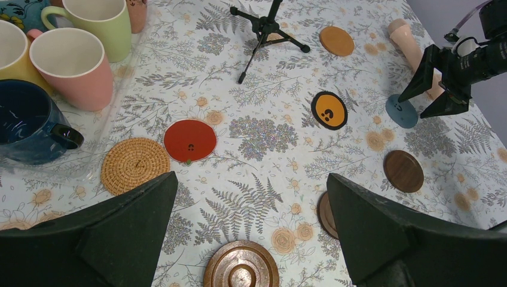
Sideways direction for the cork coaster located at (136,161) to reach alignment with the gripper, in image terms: right.
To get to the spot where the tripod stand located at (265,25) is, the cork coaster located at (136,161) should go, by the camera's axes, 202 mm to the right, 256 mm up and 96 mm forward.
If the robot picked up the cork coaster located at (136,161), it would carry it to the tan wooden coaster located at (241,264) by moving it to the right in the frame.
